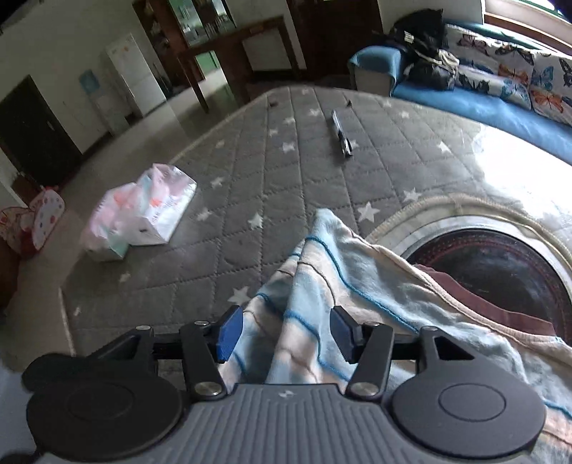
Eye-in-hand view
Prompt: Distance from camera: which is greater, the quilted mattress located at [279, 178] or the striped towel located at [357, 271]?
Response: the quilted mattress

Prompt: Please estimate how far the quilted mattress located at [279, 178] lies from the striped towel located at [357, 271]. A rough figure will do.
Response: 20 cm

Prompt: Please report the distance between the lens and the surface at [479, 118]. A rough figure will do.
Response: 85 cm

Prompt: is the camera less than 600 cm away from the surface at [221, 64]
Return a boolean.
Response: true

